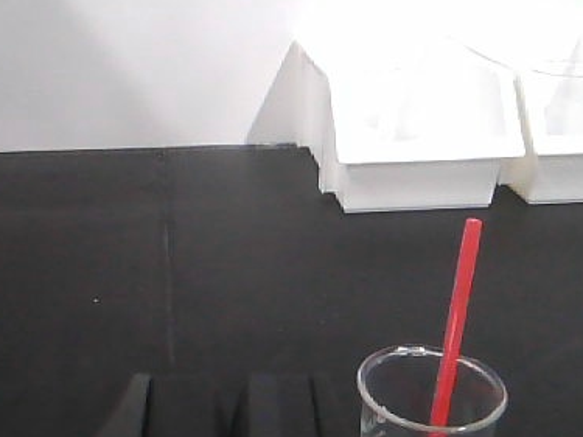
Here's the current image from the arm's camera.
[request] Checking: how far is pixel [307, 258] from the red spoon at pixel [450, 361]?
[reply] 0.255 m
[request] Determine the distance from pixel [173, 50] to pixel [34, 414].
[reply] 0.474 m
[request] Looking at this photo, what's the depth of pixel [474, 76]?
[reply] 0.693 m
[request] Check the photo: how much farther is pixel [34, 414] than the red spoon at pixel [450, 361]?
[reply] 0.066 m
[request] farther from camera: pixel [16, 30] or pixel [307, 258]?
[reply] pixel [16, 30]
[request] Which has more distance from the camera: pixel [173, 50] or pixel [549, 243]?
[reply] pixel [173, 50]
